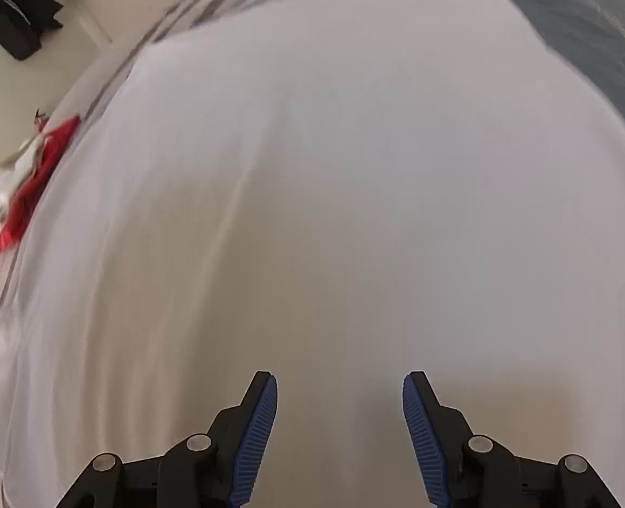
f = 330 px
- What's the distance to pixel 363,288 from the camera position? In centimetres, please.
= 17.2
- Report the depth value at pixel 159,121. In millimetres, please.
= 330
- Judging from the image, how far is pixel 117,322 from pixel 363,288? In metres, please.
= 0.180
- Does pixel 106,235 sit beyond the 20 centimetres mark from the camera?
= Yes.
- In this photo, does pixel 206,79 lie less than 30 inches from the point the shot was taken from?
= Yes.
